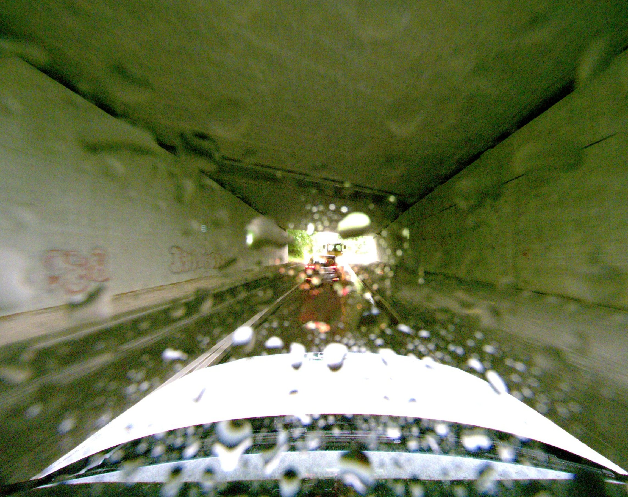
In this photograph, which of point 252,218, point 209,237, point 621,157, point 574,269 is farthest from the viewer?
point 252,218

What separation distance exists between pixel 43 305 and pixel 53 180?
3.34 metres

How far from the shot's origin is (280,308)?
7477mm

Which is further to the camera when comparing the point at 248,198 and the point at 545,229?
the point at 248,198

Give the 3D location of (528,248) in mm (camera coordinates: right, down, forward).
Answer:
(7060, 8, 8534)

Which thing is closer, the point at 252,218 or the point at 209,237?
the point at 209,237

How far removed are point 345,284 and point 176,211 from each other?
8908 millimetres

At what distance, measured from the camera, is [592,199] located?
20.9 feet

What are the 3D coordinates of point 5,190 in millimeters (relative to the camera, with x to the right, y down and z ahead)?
(-7222, -1345, 6482)

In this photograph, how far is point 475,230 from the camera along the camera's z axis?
11901mm

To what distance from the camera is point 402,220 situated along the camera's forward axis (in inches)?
1007

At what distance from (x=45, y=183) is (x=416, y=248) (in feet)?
68.4

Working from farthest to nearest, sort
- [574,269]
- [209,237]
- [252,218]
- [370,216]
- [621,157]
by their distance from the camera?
[370,216] → [252,218] → [209,237] → [574,269] → [621,157]

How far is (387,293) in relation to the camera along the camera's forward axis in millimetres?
9112

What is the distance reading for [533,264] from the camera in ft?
27.4

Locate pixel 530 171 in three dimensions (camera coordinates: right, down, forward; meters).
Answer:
(6.98, -2.44, 8.41)

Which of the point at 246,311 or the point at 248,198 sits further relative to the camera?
the point at 248,198

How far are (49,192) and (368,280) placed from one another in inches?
482

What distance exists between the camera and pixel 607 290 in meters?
5.99

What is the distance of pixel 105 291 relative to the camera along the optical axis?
355 inches

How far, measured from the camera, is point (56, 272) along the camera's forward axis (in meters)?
7.57

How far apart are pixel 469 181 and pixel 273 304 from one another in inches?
347

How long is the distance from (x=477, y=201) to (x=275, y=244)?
2413 centimetres
